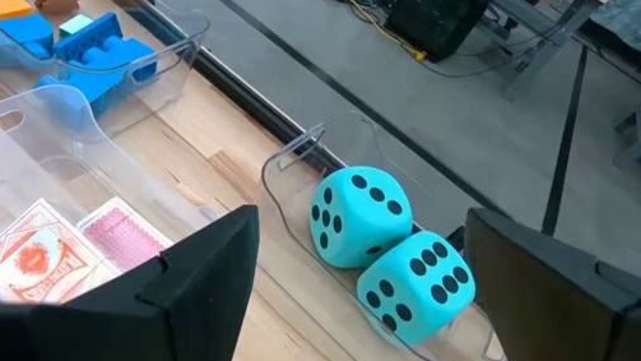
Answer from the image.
What's the depth to the dice at 360,216?

390 mm.

